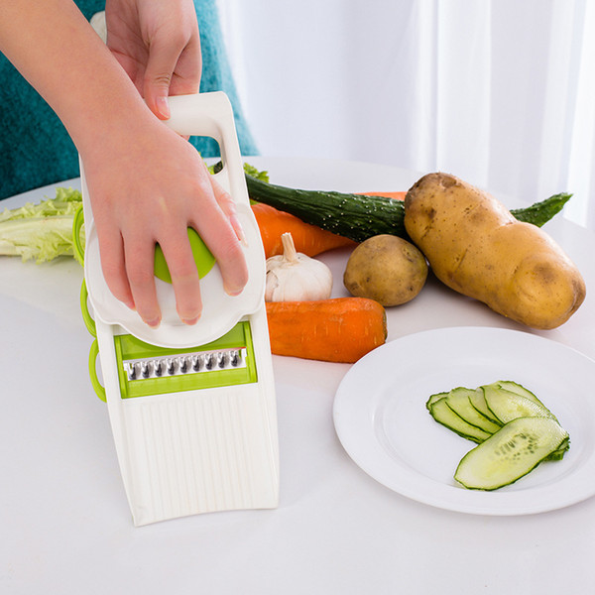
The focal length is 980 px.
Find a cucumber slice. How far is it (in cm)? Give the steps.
Position in the image: (510, 453)
Edge pixels: (458, 481), (559, 425)
Size in pixels = √((559 − 458)² + (481 − 425)²) = 115 px
Physical size ≈ 7.1 cm
Depth = focal length × physical size ÷ size in pixels = 980 × 7.1 ÷ 115 = 60.5 cm
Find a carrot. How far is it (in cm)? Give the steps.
Position in the image: (326, 328)
Edge pixels: (269, 329), (386, 327)
Size in pixels = √((386 − 269)² + (329 − 327)²) = 117 px
Physical size ≈ 8.7 cm
Depth = focal length × physical size ÷ size in pixels = 980 × 8.7 ÷ 117 = 72.9 cm
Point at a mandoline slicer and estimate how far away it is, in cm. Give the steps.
Position in the image: (190, 369)
Edge pixels: (187, 95), (190, 512)
Size in pixels = √((190 − 187)² + (512 − 95)²) = 417 px
Physical size ≈ 25.1 cm
Depth = focal length × physical size ÷ size in pixels = 980 × 25.1 ÷ 417 = 59.0 cm
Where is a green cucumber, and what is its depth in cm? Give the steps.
Position in the image: (368, 209)
Edge pixels: (249, 194), (552, 215)
Size in pixels = √((552 − 249)² + (215 − 194)²) = 304 px
Physical size ≈ 26.3 cm
Depth = focal length × physical size ÷ size in pixels = 980 × 26.3 ÷ 304 = 84.8 cm
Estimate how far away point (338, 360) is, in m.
0.729
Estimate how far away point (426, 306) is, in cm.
80.1
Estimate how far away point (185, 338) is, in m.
0.567
